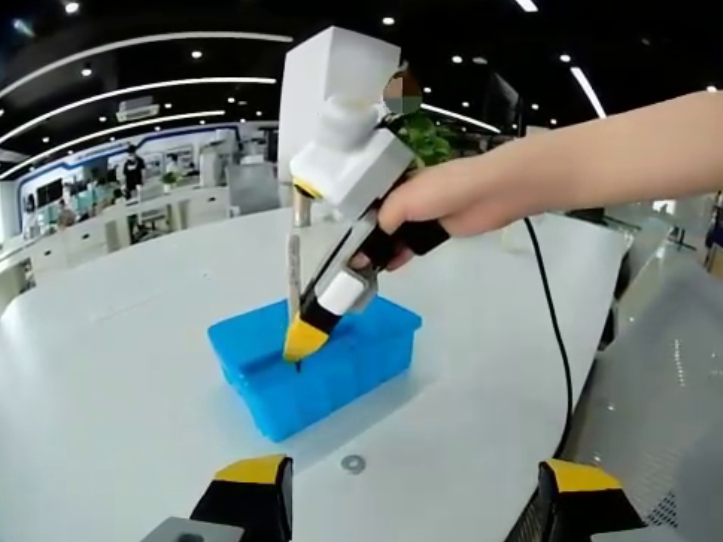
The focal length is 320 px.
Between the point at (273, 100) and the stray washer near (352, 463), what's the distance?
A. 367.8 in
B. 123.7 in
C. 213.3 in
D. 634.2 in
C
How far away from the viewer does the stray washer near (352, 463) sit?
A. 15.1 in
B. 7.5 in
B
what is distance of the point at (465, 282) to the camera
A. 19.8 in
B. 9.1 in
A
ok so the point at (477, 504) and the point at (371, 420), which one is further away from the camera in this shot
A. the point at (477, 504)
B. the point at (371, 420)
B
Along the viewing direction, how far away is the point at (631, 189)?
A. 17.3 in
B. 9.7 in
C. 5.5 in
C
